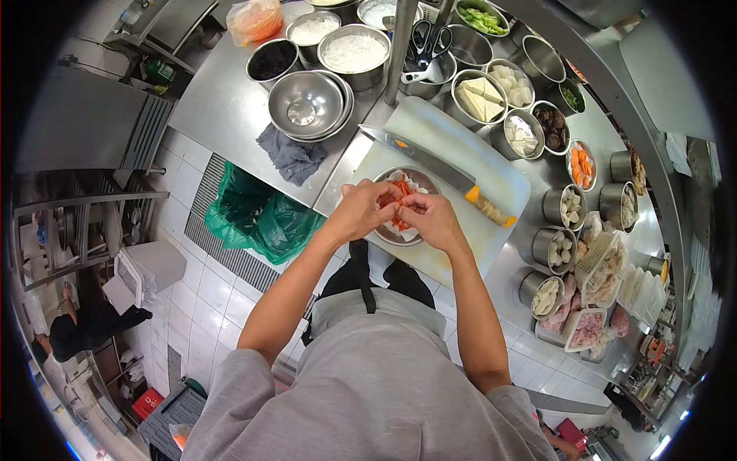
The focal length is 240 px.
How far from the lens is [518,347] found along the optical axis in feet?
5.125

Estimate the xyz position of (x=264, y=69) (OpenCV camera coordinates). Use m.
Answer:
(-0.262, -0.435, 0.437)

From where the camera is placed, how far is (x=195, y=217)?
1.461 meters

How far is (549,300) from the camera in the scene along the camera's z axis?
48.3cm

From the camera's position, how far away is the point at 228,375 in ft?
0.773

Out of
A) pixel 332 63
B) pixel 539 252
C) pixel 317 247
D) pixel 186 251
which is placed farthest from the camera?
pixel 186 251

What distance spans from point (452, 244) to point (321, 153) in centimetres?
35.4

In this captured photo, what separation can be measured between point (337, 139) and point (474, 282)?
449 millimetres

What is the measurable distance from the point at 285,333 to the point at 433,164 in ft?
1.442

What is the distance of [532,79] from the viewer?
0.402 metres

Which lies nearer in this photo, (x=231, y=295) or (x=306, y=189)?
(x=306, y=189)

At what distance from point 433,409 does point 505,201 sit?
47.2cm

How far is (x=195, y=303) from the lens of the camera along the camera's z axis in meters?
1.574

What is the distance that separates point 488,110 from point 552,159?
292mm

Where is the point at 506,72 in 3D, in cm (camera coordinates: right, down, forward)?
(35.7, -43.4, 40.9)

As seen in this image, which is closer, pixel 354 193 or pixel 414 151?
pixel 354 193

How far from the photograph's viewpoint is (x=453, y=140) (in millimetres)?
469

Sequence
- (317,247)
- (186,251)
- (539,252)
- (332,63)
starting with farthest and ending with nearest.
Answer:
1. (186,251)
2. (539,252)
3. (332,63)
4. (317,247)

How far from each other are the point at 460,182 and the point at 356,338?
385 millimetres

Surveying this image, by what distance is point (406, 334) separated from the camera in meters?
0.363

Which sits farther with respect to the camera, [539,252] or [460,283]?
[539,252]

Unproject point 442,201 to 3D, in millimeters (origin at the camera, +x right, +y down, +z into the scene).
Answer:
(121, -64, 367)

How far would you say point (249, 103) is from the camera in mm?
505
